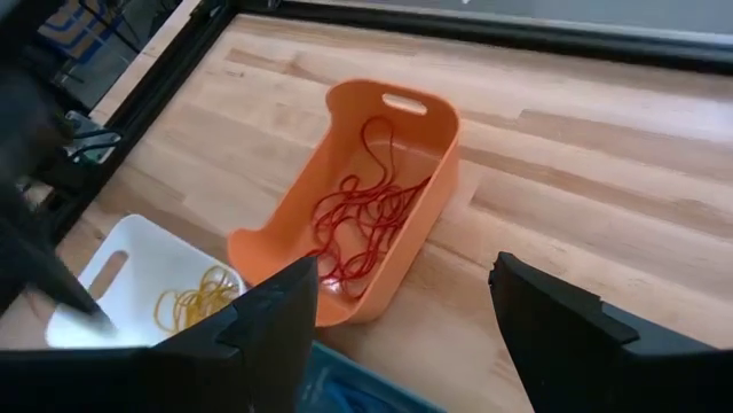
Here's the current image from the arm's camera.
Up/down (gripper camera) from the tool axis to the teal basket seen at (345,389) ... down
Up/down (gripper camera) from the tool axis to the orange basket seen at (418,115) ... up
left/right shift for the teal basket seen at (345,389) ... 3.5 cm to the left
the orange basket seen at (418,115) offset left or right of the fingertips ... 2.8 cm to the right
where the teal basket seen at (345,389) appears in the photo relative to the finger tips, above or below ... below
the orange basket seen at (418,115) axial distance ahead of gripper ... 24.7 cm
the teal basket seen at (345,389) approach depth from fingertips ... 14.1 cm
